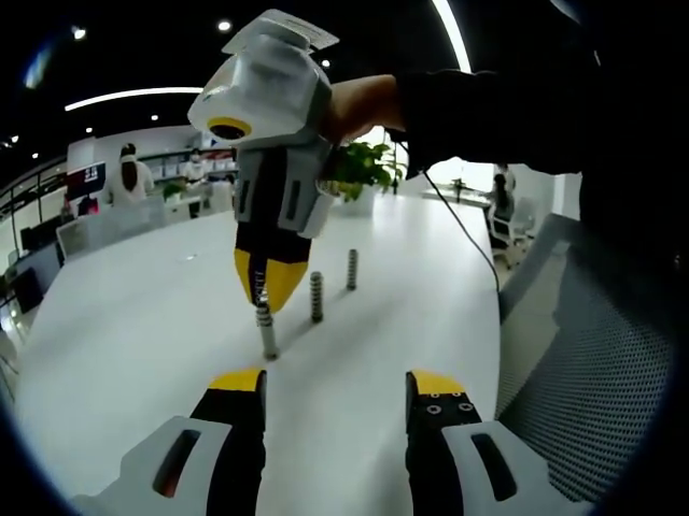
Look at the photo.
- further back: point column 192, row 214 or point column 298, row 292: point column 192, row 214
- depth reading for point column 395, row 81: 0.145 meters
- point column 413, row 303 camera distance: 0.297 meters
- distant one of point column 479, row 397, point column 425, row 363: point column 425, row 363
